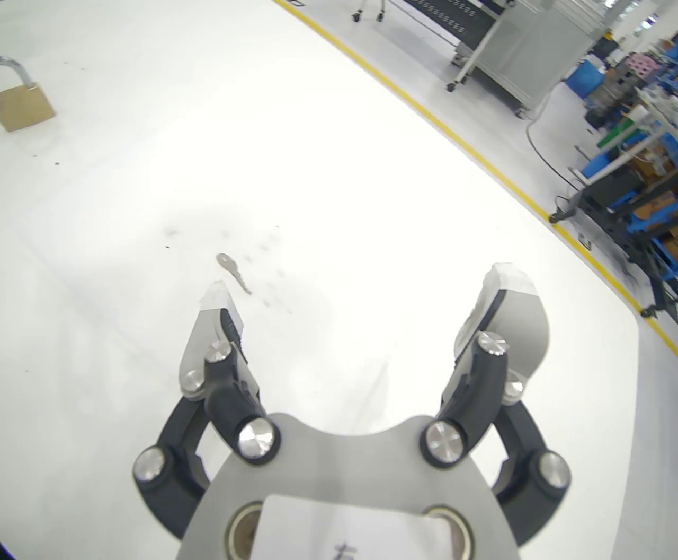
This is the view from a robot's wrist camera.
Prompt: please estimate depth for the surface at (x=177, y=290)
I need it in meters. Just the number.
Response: 0.189

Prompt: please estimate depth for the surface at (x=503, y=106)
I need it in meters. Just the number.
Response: 2.491

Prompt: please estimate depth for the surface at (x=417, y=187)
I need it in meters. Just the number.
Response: 0.329

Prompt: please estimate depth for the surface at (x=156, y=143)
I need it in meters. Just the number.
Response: 0.234

